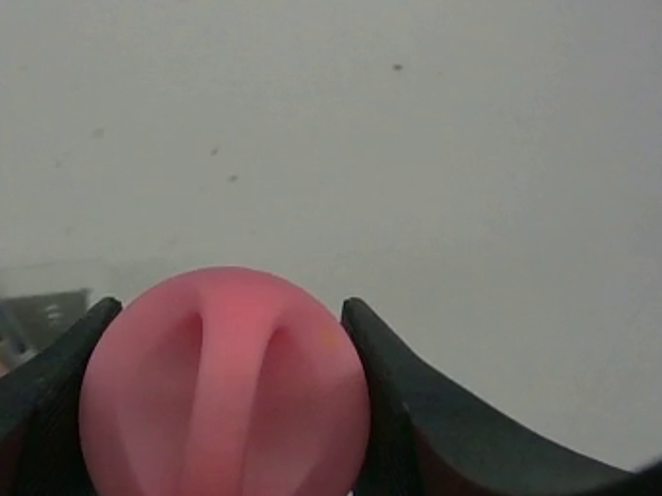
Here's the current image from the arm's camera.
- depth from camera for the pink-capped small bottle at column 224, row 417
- 9.7cm
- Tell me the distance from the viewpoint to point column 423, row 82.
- 66.6cm
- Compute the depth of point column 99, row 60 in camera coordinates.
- 59.0cm
